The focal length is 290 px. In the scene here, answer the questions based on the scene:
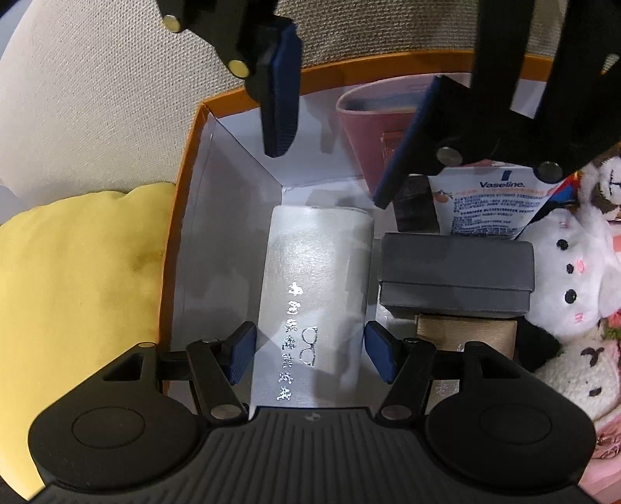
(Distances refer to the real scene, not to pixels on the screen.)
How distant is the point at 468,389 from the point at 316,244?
0.306ft

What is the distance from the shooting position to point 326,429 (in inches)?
2.17

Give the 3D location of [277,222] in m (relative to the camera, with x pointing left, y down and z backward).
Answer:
(0.017, -0.018, -0.143)

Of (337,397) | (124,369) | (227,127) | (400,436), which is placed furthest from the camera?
(227,127)

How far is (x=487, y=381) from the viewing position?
0.208 feet

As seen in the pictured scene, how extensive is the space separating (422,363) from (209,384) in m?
0.06

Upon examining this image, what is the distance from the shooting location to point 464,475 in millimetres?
37

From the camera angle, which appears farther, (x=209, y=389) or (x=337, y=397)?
(x=337, y=397)

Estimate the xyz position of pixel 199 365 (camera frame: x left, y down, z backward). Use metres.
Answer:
(0.034, 0.033, -0.079)

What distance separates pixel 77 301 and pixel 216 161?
17.0 centimetres

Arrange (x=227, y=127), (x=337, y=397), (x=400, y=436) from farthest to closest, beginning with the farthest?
1. (x=227, y=127)
2. (x=337, y=397)
3. (x=400, y=436)

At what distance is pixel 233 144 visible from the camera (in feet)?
0.54

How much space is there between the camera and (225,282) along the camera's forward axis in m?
0.16

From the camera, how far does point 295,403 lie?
12.1 centimetres

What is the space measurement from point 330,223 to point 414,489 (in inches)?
4.61

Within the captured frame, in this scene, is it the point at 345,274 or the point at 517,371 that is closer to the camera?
the point at 517,371

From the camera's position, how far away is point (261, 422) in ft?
0.19

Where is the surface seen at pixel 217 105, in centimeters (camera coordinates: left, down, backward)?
(5.3, -8.7, -14.0)

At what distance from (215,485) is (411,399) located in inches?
1.98

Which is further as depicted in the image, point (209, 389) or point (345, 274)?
point (345, 274)

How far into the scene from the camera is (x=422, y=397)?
0.06m

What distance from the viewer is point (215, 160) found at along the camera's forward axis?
150mm
